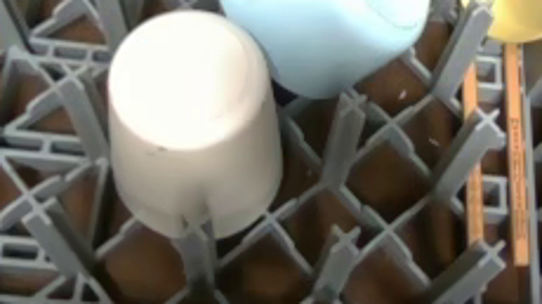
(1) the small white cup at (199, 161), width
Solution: Approx. 6.1 cm.
